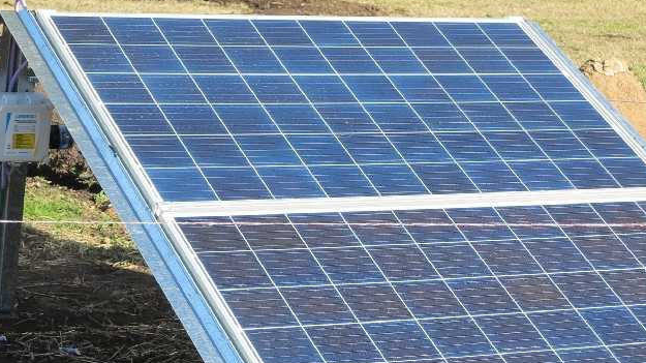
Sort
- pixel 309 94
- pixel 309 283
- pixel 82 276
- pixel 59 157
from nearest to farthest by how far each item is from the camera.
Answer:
1. pixel 309 283
2. pixel 309 94
3. pixel 82 276
4. pixel 59 157

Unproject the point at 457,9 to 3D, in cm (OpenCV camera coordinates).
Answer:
(226, -288, 2736)

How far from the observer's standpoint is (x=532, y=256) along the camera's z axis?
25.0 feet

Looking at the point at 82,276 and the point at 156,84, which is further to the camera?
the point at 82,276

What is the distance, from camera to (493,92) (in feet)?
29.6

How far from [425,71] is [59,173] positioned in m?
4.52

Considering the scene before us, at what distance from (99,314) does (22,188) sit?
87cm

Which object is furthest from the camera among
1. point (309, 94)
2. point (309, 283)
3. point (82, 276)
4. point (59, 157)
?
point (59, 157)

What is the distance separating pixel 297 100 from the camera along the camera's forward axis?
8474 millimetres

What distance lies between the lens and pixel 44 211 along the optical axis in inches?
463

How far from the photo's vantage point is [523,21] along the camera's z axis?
993 cm

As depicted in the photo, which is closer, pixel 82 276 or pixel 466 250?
pixel 466 250

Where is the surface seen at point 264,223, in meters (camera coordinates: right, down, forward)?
(-0.27, 0.19, 7.42)

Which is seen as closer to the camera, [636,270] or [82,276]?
[636,270]

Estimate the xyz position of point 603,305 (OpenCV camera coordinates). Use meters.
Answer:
(1.29, 0.57, 7.40)

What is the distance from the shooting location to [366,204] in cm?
767

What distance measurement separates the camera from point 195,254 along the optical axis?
7.05 meters

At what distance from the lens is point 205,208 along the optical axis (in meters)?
7.37

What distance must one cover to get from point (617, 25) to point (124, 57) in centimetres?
1869

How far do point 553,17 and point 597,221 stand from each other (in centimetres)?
1938

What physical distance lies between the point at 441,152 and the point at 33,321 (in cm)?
254

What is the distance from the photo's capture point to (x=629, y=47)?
75.6ft

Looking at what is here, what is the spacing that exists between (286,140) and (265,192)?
528 mm
